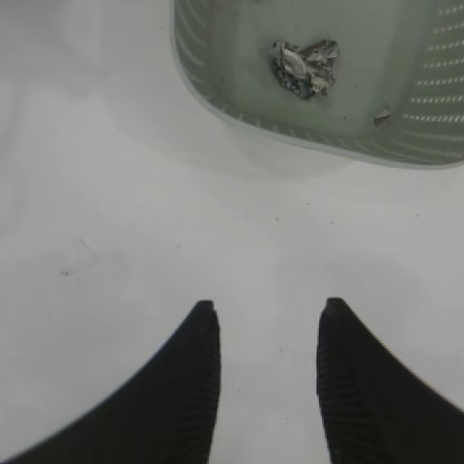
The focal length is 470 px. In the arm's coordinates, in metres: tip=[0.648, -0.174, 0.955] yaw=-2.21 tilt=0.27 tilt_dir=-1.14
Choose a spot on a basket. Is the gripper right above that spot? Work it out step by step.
Basket: at (447, 63)
Where the gripper would land: (225, 203)
Error right in the image ~ 0.122 m
Error up in the image ~ 0.079 m
Image right, in the arm's axes = (cos(yaw), sin(yaw)) = (cos(-2.21), sin(-2.21)) = (-0.597, -0.803)
Image up, in the arm's axes = (-sin(yaw), cos(yaw)) = (0.803, -0.597)
Move = error right * image right + error up * image up = 0.122 * (-0.597, -0.803) + 0.079 * (0.803, -0.597) = (-0.009, -0.145) m
New position = tip + move = (0.648, -0.174) + (-0.009, -0.145) = (0.639, -0.319) m
Distance to move = sqrt((-0.009)**2 + (-0.145)**2) = 0.145 m
Lined up (within 0.02 m)? 0.145 >= 0.02, so no
